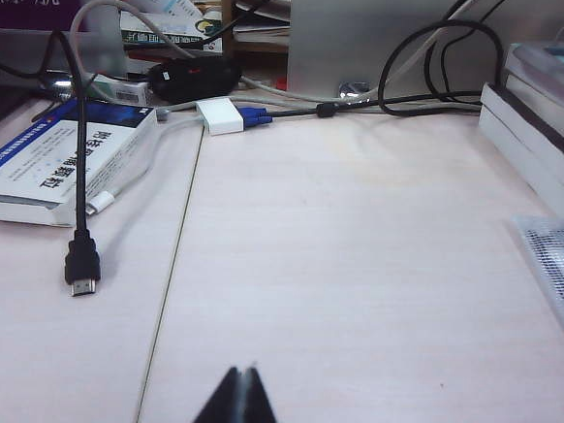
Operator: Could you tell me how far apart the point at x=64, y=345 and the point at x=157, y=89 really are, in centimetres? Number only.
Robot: 34.0
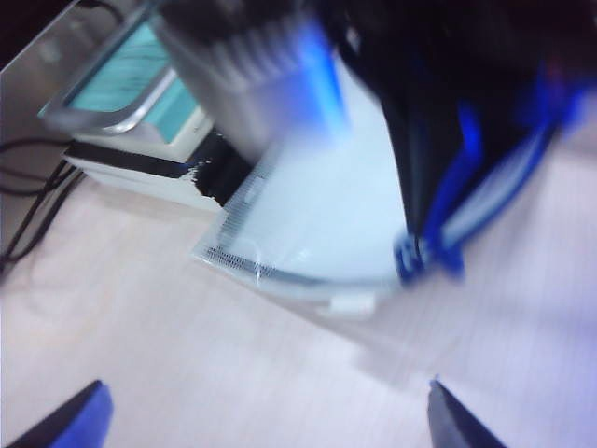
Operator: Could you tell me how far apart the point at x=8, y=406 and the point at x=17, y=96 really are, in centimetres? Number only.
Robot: 30.6
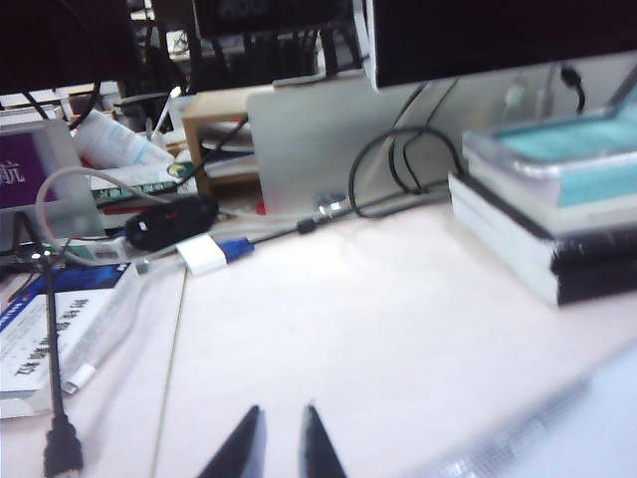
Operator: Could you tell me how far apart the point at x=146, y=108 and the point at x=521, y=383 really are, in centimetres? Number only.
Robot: 182.3
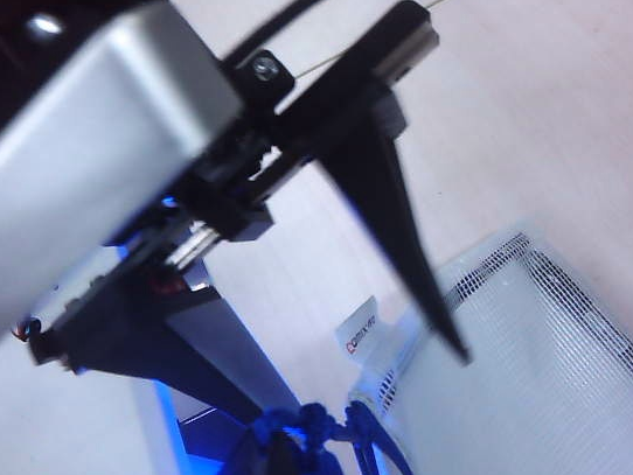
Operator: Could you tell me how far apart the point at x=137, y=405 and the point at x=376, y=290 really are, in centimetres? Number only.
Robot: 19.3
